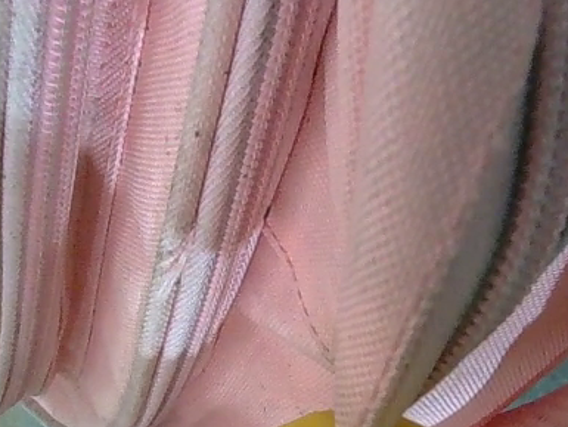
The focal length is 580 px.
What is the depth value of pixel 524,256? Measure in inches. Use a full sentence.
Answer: The depth of pixel 524,256 is 3 in.
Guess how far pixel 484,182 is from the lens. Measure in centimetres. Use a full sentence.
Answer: Relative to the camera, pixel 484,182 sits at a depth of 6 cm.
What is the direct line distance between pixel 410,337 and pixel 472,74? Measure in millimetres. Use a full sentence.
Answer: The direct distance between pixel 410,337 and pixel 472,74 works out to 30 mm.
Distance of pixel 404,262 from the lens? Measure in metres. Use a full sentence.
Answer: Measured from the camera, pixel 404,262 is 0.06 m away.
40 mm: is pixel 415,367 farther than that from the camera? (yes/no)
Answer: Yes.
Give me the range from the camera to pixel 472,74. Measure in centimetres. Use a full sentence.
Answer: Seen from the camera, pixel 472,74 lies at a depth of 6 cm.
